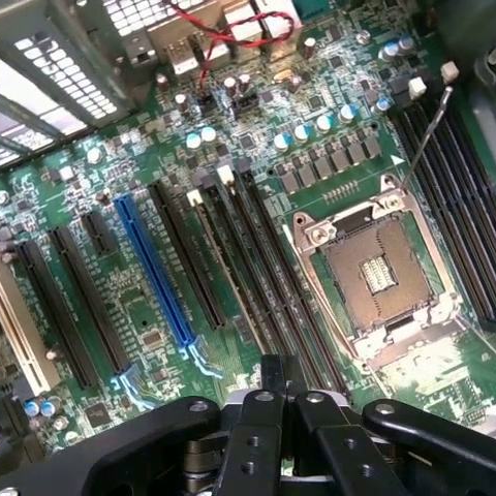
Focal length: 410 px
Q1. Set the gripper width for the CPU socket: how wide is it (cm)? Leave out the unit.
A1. 7.7

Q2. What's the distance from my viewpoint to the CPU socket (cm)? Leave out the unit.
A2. 23.7

